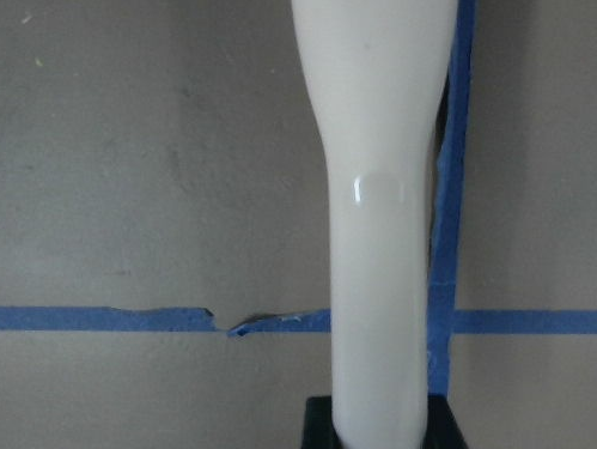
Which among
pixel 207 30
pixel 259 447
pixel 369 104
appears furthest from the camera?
pixel 259 447

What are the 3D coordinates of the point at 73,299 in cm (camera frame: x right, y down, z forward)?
(-8.3, 2.8, 21.0)

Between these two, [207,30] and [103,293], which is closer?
[207,30]

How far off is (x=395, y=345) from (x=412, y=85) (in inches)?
2.34

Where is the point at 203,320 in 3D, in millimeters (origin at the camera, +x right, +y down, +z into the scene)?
(-35, 36, 209)

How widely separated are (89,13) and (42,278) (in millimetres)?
95

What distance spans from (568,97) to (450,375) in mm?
108

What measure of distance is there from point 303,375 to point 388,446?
0.280 ft

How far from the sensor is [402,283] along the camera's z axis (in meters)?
0.128

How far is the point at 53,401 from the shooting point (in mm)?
225

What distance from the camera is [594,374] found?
204 millimetres

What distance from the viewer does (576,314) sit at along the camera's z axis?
19.7cm

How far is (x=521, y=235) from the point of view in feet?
0.620

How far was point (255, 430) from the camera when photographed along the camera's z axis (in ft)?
0.732

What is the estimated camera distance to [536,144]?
0.179 m

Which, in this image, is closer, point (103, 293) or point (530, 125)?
point (530, 125)

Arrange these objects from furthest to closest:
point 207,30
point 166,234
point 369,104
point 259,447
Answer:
point 259,447 > point 166,234 > point 207,30 > point 369,104

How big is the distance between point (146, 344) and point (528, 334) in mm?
143

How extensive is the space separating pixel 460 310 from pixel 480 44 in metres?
0.092

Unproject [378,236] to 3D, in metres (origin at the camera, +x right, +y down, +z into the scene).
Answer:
(0.018, 0.003, 0.127)

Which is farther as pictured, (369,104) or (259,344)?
(259,344)

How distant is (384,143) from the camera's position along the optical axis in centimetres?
12.4

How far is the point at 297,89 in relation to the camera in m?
0.180
